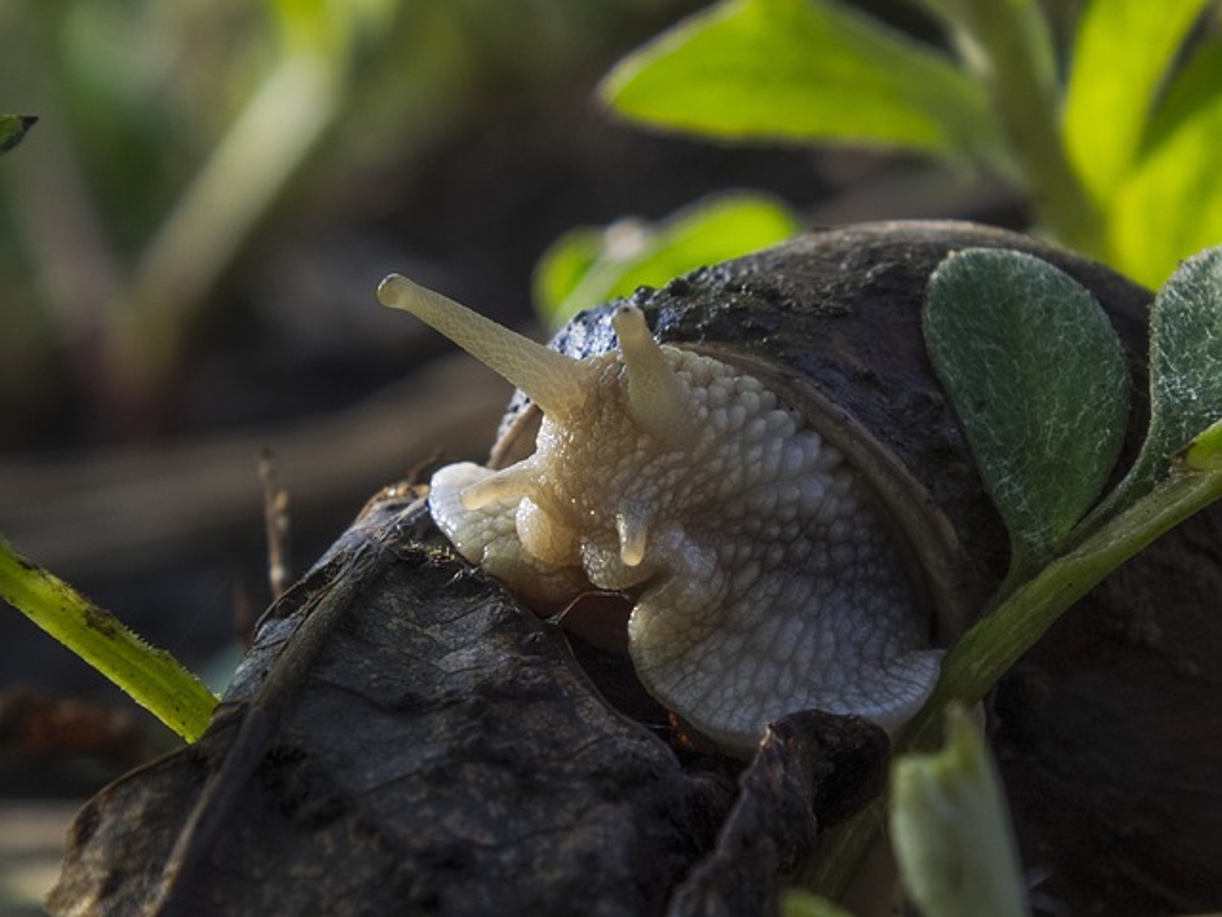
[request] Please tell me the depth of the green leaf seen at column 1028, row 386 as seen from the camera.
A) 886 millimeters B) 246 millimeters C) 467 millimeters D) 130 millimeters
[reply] D
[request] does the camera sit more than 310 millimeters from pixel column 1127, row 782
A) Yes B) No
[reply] B
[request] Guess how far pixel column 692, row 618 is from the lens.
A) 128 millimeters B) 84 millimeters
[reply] A
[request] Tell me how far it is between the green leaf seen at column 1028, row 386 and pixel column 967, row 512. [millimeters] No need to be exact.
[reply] 7 millimeters.
